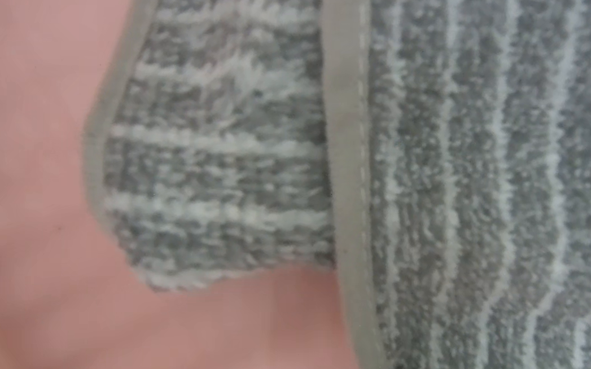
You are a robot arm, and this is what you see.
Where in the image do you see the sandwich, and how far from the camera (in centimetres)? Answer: I can't answer that: there isn't a sandwich in the photo.
Find the square dishcloth. Give the pixel, then the depth in centimetres. Answer: 548,153, 7 centimetres
